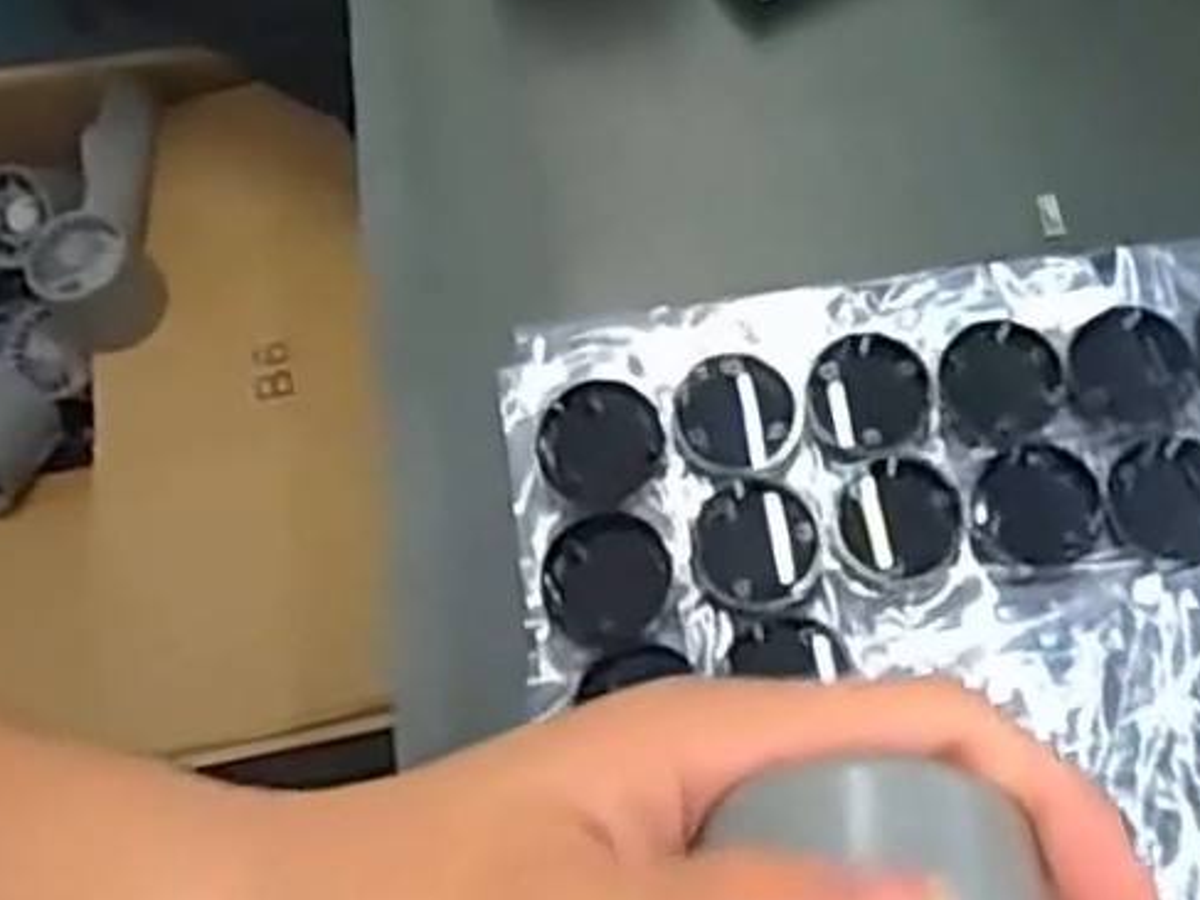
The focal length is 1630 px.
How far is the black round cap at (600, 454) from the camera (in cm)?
39.1
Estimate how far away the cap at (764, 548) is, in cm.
37.2
